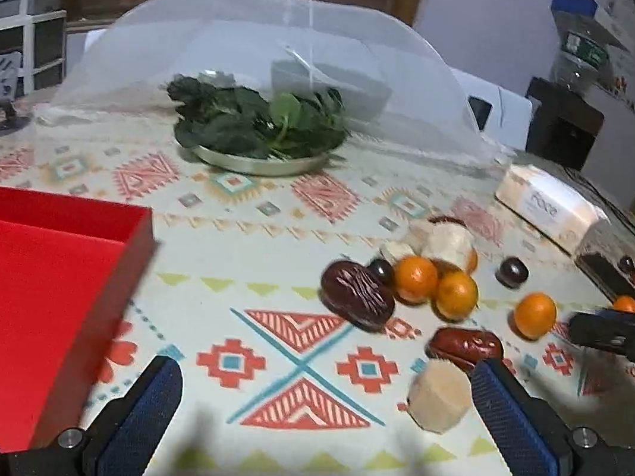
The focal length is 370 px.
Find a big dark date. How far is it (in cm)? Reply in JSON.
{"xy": [356, 295], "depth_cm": 21.8}
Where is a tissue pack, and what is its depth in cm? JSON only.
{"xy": [546, 208], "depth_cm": 40.2}
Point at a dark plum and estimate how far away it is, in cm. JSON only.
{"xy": [512, 270], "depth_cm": 29.6}
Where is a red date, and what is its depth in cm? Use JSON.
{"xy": [464, 346], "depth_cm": 20.7}
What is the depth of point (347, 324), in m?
0.231
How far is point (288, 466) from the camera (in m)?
0.149
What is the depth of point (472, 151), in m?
0.488
